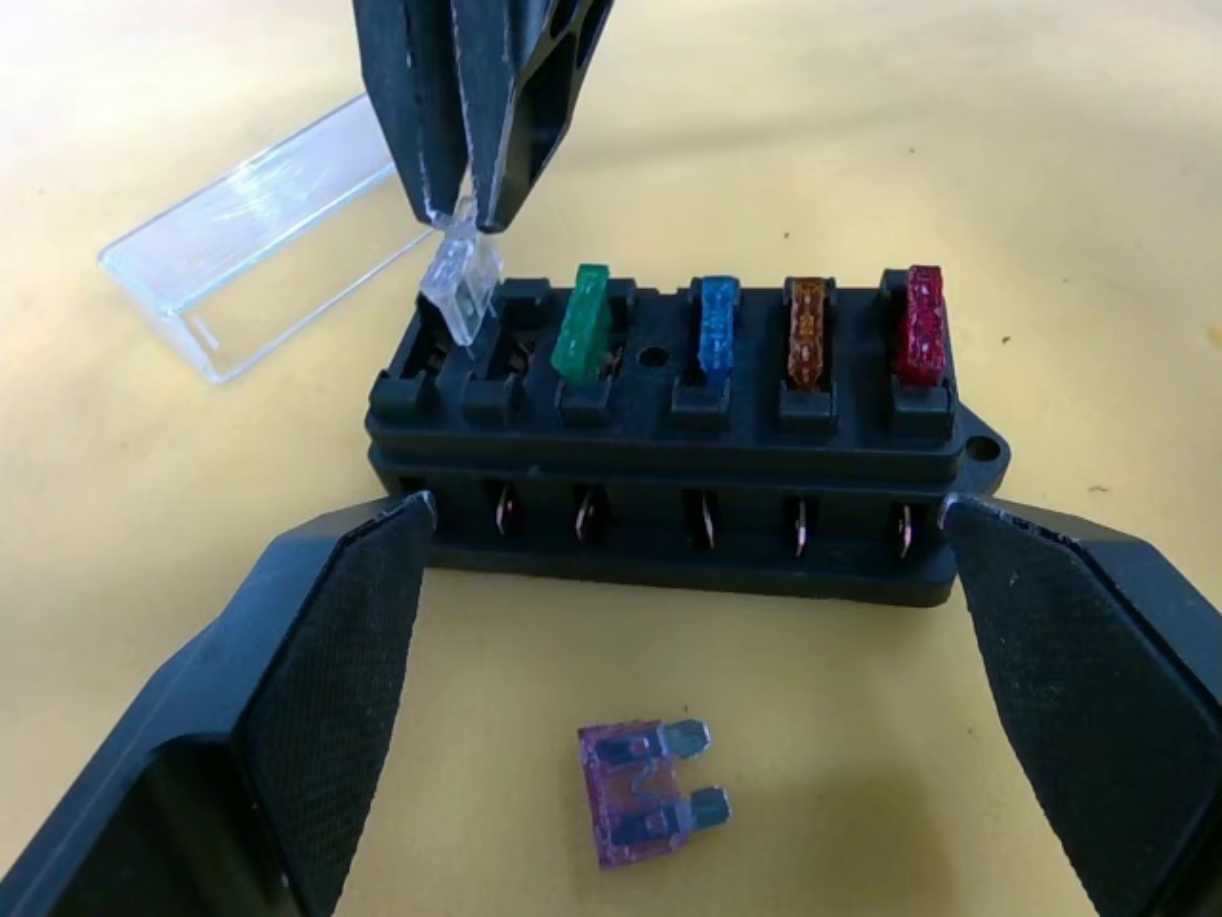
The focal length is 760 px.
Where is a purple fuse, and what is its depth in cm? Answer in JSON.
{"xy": [650, 788], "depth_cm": 10.3}
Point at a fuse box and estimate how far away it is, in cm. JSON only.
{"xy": [669, 461], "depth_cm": 11.3}
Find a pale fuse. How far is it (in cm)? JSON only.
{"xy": [461, 287], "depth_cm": 10.5}
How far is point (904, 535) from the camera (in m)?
0.114
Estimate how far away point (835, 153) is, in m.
0.197
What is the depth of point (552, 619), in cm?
12.7
